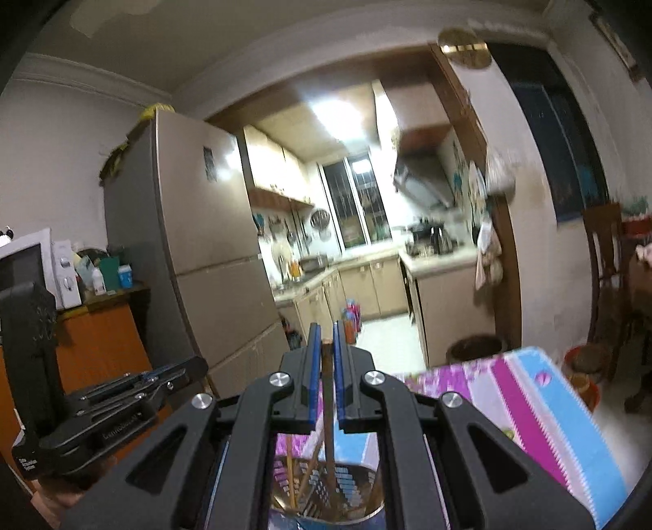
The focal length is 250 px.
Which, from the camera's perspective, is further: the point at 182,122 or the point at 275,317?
the point at 275,317

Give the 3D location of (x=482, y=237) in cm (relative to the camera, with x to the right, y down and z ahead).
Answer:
(86.5, -17.9, 120.1)

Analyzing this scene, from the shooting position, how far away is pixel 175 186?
0.771 m

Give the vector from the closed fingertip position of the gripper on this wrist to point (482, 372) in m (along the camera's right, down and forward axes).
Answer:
(0.337, 0.186, 0.306)

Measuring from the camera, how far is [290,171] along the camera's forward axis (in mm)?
2765

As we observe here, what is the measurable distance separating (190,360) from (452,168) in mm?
2037

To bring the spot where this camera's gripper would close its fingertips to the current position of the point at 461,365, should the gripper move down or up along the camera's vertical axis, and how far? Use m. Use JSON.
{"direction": "down", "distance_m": 0.187}

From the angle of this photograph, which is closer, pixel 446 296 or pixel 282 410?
pixel 282 410

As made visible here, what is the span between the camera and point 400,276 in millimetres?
2876

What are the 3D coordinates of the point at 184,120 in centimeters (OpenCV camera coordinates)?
(-62.3, -65.1, 81.4)

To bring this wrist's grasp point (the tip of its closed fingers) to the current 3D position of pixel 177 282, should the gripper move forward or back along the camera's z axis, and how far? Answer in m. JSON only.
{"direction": "forward", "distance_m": 0.608}

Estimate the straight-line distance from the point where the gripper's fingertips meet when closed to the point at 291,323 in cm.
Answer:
164.7

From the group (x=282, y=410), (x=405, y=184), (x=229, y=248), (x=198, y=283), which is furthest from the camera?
(x=405, y=184)

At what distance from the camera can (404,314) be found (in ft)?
9.791

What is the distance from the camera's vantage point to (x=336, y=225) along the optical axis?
3533 millimetres

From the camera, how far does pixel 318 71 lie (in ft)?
3.744

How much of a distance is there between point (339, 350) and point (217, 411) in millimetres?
56

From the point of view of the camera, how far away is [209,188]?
952 mm

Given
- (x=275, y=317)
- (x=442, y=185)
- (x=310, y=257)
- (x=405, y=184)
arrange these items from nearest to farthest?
(x=275, y=317) → (x=442, y=185) → (x=405, y=184) → (x=310, y=257)

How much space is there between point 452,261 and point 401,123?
0.938m

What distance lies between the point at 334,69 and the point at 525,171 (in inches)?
48.71

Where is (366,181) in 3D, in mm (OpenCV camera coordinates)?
(558, -1252, 3372)

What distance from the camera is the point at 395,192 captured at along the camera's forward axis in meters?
3.263

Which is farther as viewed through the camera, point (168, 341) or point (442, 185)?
point (442, 185)

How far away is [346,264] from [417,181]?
1.363 meters

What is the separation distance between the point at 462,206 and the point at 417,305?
0.879m

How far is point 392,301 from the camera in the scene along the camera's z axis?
9.773 feet
